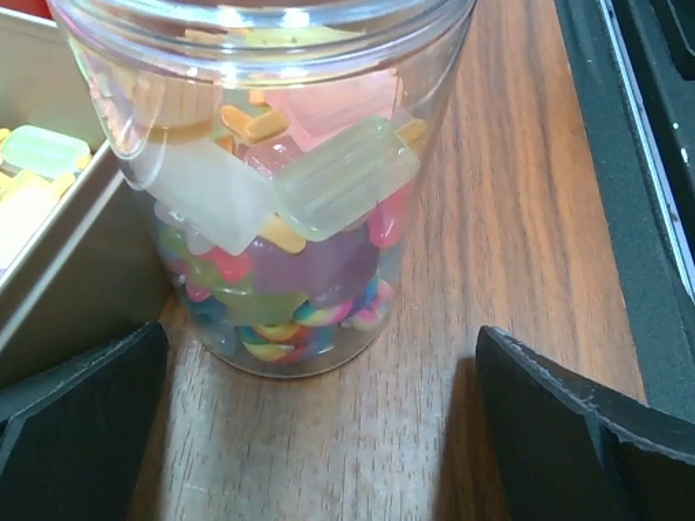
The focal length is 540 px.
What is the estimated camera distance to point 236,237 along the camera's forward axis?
0.303ft

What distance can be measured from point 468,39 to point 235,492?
0.202 meters

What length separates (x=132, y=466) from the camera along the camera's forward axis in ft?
0.414

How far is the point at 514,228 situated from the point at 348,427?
88 mm

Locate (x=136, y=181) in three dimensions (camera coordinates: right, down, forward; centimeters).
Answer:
(-3.7, -1.4, 9.3)

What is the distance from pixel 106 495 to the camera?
0.368 ft

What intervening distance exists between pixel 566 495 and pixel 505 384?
0.035 meters

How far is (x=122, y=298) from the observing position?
5.24 inches

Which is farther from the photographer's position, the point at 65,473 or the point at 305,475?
the point at 305,475

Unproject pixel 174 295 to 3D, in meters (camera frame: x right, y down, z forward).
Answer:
(-0.052, 0.010, 0.161)

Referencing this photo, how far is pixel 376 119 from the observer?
0.077 metres

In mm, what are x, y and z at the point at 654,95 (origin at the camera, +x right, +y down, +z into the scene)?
(132, -71, 225)

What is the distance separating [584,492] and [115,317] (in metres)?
0.109

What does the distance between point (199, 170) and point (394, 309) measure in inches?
3.69

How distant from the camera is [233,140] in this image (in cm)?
7.4

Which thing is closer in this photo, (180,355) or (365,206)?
(365,206)

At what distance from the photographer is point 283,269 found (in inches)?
3.96

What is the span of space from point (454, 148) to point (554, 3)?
117mm

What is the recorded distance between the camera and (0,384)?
98mm

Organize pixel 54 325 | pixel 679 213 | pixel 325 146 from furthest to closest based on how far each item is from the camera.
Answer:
1. pixel 679 213
2. pixel 54 325
3. pixel 325 146

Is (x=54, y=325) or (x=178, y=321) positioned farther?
(x=178, y=321)

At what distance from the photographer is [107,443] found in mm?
112

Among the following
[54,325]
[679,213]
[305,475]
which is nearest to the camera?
[54,325]
